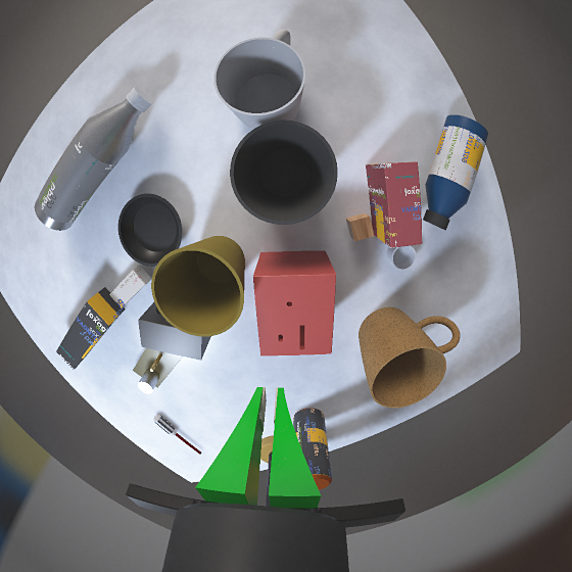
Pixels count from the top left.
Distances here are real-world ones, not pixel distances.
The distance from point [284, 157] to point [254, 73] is 10.1 centimetres.
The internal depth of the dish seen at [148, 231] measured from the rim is 1.7 centimetres.
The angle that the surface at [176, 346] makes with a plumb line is 90°.
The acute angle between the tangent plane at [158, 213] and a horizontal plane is 0°.
